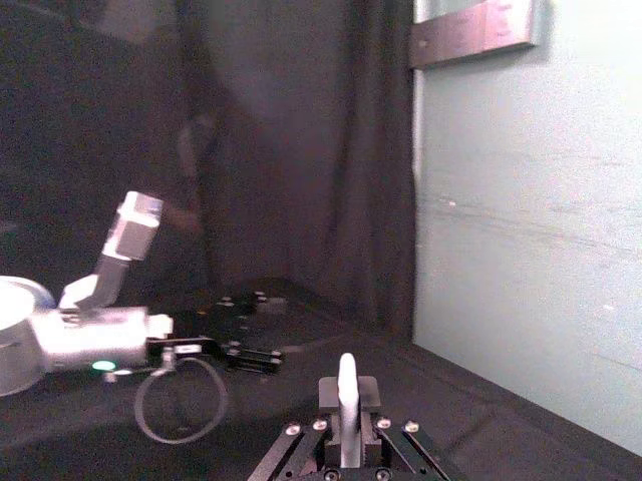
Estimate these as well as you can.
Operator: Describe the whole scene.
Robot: A robot arm with a dark gripper and a looped cable reaches in from the left over a dark surface. Dark fabric hangs behind it, and a pale wall stands on the right. At the bottom, the jaws of another gripper are visible with a slim white object between them.
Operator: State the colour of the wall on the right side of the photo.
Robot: The wall on the right is a pale bluish grey.
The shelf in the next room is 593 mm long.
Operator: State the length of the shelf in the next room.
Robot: 593 mm
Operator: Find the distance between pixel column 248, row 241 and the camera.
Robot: Approximately 0.906 m.
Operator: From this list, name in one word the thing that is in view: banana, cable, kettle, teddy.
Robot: Cable
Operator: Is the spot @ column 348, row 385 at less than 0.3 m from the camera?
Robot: yep
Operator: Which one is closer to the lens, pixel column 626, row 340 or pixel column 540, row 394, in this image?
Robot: The closer one is pixel column 626, row 340.
